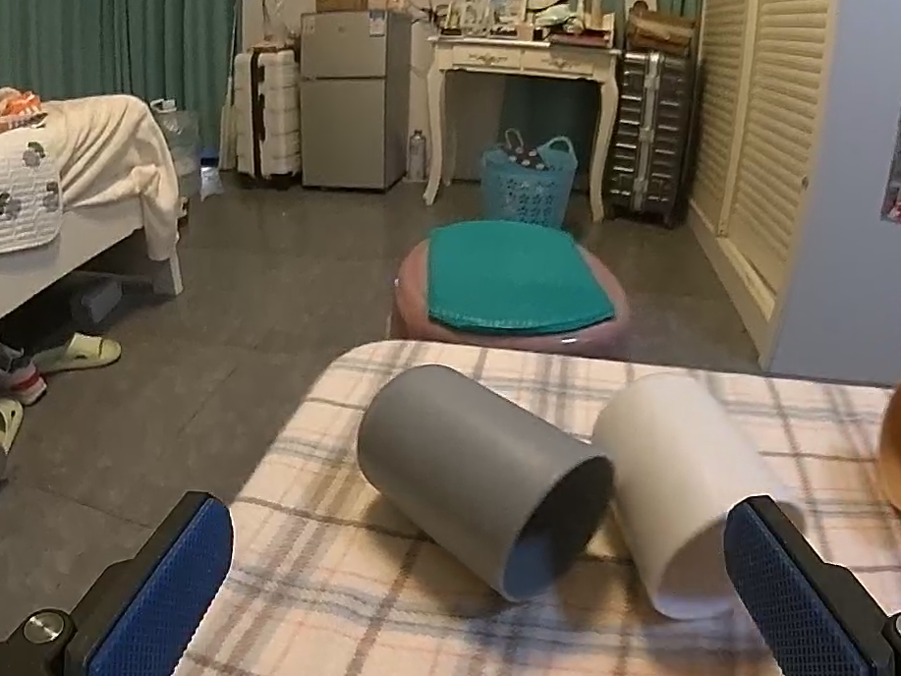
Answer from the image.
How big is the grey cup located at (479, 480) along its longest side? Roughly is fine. 12 centimetres
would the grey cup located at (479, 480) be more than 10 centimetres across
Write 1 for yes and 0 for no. 0
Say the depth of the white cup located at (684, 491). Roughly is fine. 22 centimetres
